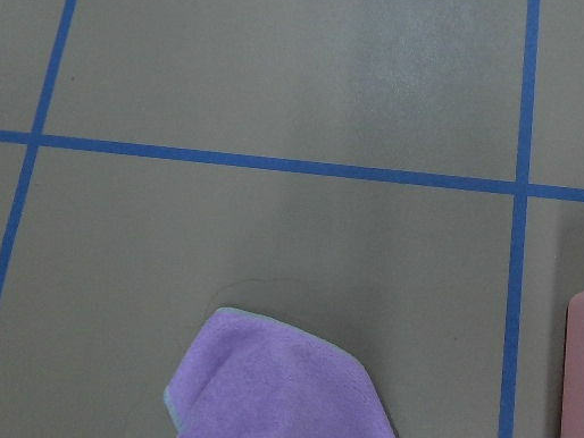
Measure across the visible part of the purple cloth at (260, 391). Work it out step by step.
Actual size ≈ 15.0 cm
Opposite edges: (166, 391), (374, 391)
Size in pixels = 374 − 166 = 208 px
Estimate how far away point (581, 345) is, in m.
0.336
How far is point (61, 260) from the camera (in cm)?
41.6
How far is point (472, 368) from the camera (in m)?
0.377
